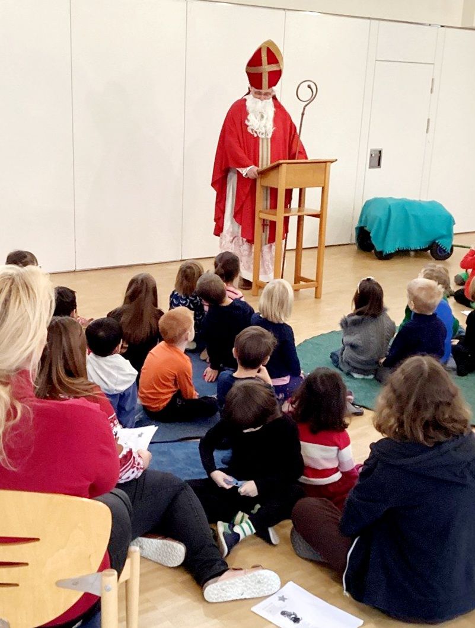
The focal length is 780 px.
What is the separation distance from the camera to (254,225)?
20.1 ft

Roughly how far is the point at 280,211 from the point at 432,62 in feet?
11.9

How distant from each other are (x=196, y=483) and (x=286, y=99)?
5.22 meters

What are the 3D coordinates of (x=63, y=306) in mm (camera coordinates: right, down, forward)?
(-800, -34, 3598)

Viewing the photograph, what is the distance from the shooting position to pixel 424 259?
25.2 feet

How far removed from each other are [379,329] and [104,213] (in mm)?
3183

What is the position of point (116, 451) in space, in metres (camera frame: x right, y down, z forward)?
(-0.27, 0.31, 1.78)

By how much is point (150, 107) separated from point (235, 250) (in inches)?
58.3

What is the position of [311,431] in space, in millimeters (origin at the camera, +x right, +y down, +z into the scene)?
(267, 423, 2818)

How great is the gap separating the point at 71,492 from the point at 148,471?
93 cm

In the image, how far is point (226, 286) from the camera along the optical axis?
4.51 metres

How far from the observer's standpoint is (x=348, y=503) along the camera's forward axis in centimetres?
237

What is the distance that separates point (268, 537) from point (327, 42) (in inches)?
229

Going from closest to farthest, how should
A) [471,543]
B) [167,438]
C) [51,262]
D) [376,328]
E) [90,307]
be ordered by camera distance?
1. [471,543]
2. [167,438]
3. [376,328]
4. [90,307]
5. [51,262]

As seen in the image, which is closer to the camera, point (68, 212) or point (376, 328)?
point (376, 328)

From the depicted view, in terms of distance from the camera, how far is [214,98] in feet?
22.9

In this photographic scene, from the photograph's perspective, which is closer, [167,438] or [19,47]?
[167,438]

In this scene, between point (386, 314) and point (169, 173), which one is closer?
point (386, 314)

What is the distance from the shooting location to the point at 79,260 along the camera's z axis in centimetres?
668

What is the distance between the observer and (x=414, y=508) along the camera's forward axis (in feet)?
7.43

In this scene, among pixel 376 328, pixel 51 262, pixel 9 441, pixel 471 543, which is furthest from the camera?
pixel 51 262

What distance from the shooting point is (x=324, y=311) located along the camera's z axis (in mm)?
5723

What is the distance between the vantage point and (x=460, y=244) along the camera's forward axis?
28.1 feet
